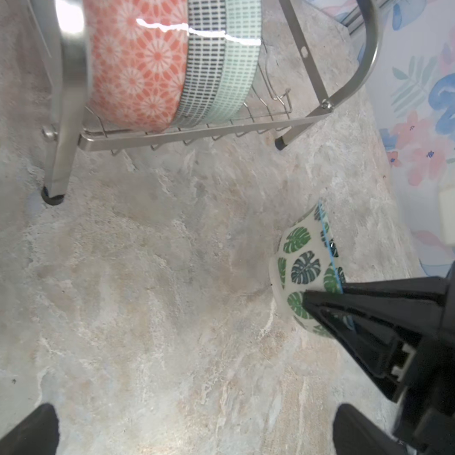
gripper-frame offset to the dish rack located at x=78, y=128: left: 2 in; up: 3 in; forward: 4 in
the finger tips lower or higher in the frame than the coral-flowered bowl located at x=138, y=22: lower
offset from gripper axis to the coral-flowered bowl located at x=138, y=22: left: 1 in; up: 5 in
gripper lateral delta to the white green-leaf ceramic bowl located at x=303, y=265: right: 3 in
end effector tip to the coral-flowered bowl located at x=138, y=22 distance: 6 in
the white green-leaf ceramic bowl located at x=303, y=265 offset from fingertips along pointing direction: 5 in
